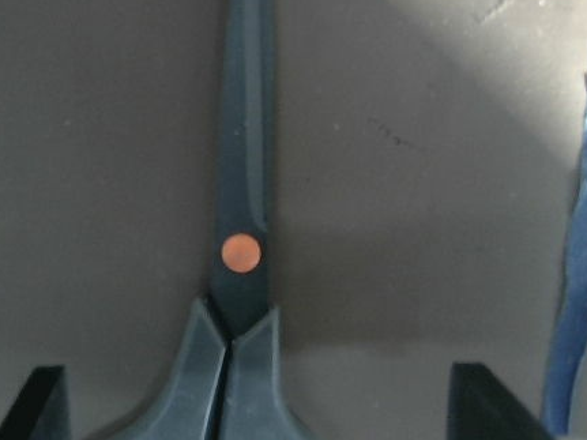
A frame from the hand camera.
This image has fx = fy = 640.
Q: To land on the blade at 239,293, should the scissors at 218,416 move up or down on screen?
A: Up
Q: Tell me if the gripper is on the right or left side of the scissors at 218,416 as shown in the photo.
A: Right
